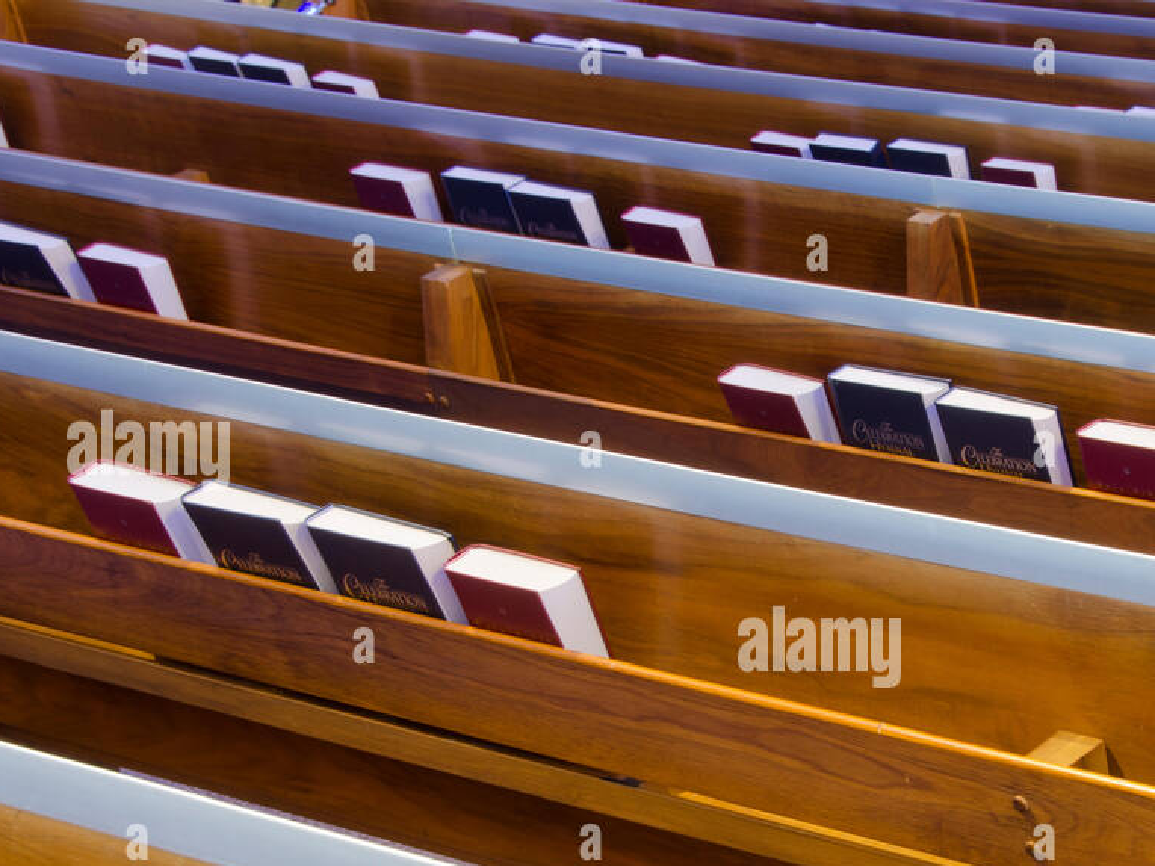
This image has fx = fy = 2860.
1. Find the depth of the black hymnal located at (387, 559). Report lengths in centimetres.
275.1 centimetres
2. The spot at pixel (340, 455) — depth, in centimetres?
296.3 centimetres
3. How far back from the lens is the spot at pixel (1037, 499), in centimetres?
299.5 centimetres
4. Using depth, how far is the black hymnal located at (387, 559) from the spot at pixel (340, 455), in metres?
0.257 metres
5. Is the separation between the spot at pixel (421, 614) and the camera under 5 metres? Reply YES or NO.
YES
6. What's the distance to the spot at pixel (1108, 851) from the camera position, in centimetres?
243.8 centimetres
